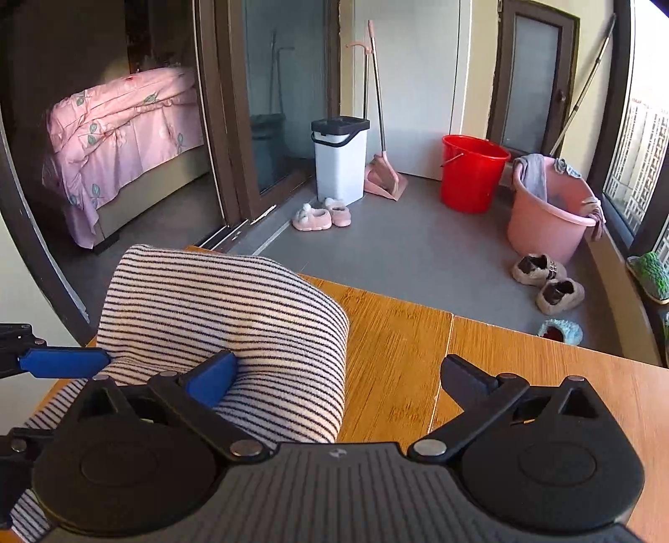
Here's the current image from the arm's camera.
3D distance between the wooden table near (544,376) and the spot at (477,331): 6 centimetres
line length the spot at (438,28) to the spot at (177,150): 147 centimetres
farther of the spot at (438,28) and the wooden table near (544,376): The spot at (438,28)
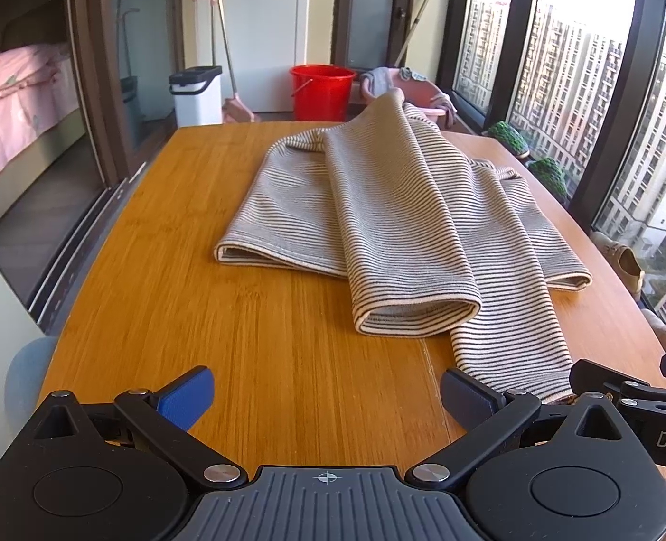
3D distance between the wooden table near (248,332) and the white bin near (196,97): 148 centimetres
line length the spot at (469,200) to the red bucket near (322,91): 156 centimetres
farther of the wooden table near (248,332) and the spot at (469,200): The spot at (469,200)
